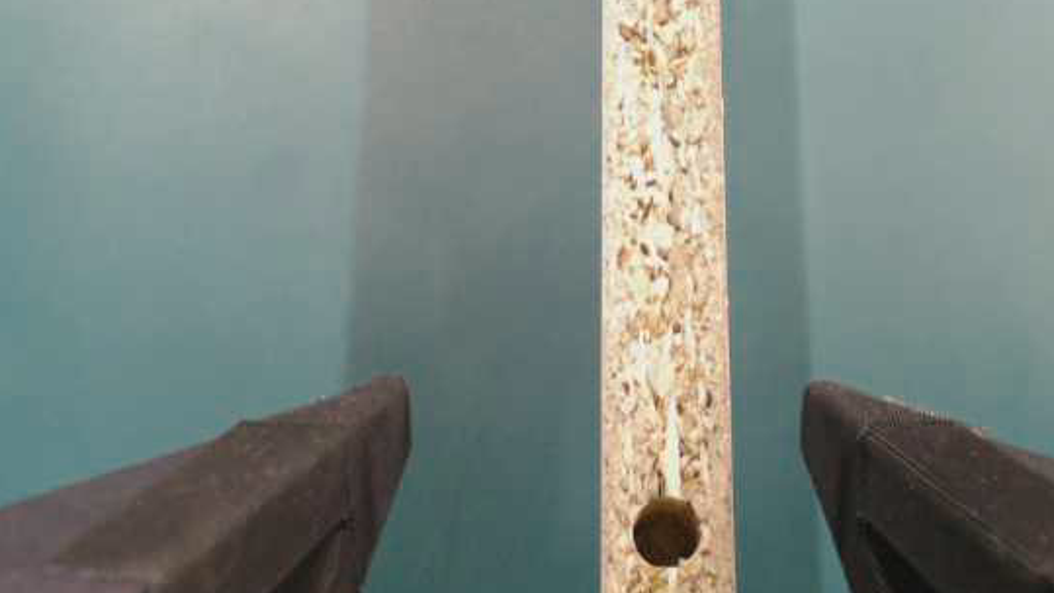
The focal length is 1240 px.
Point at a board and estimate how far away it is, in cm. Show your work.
Position in the image: (665, 190)
Endpoints: (601, 334), (728, 334)
Size in the image = 728 - 601 = 127 px
Real size ≈ 1.5 cm
Distance from the camera = focal length × real size / size in the image = 1240 × 1.5 / 127 = 14.6 cm
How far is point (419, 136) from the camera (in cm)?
20.7
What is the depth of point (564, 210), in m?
0.20
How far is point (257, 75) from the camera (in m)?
0.21
